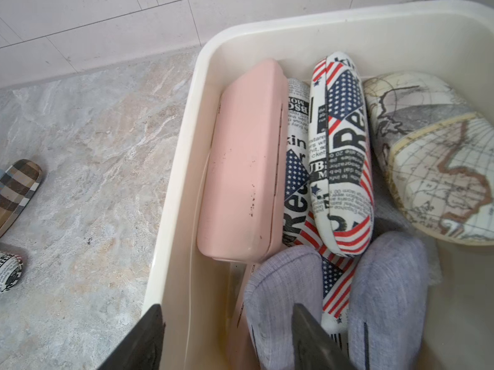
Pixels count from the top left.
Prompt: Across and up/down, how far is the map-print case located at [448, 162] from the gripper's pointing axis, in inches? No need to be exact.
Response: 5 inches to the right / 2 inches up

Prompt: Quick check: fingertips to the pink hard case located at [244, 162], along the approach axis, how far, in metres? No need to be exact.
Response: about 0.09 metres

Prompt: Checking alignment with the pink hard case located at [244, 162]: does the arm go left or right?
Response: right

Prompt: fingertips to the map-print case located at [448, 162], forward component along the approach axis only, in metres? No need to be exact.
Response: about 0.06 metres

